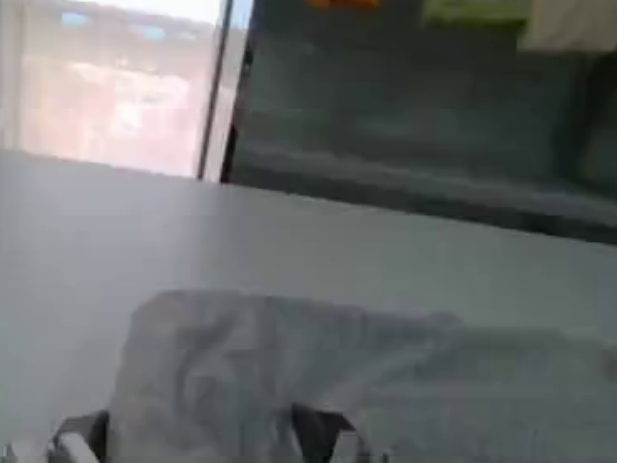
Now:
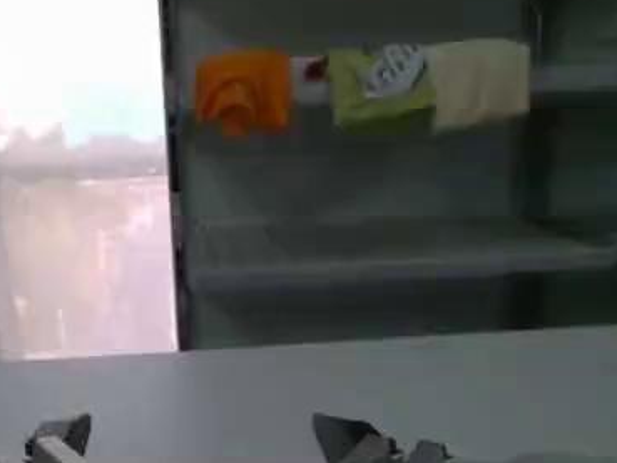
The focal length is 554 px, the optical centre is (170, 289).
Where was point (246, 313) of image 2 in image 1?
hidden
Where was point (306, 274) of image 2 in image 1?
[348, 171]
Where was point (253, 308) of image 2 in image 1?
hidden
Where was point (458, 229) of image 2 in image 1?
[493, 165]
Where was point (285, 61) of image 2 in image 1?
out of view
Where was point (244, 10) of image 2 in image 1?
out of view
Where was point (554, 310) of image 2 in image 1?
hidden
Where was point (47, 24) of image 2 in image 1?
out of view
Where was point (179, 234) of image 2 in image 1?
[239, 96]
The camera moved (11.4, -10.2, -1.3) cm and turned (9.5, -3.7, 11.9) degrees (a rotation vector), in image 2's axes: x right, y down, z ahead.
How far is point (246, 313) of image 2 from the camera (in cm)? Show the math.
Match in image 1: hidden, so can't triangulate
Depth by eye: about 155.3 cm
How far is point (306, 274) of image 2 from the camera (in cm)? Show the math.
Match in image 1: (348, 171)
Lens distortion: small
Without the rotation = (348, 171) rotated by (-9.5, 3.7, -11.9) degrees = (364, 225)
Parallax in x = 364 - 306 = 58 px
Pixels from centre = 364 - 170 = 194 px
Depth = (focal length * move right - pixels from centre * move ahead) / parallax = (554 * 11.4 - 194 * (-1.3)) / 58 = (6315.6 - (-252.2)) / 58 = 6567.8 / 58 = 113.2 cm
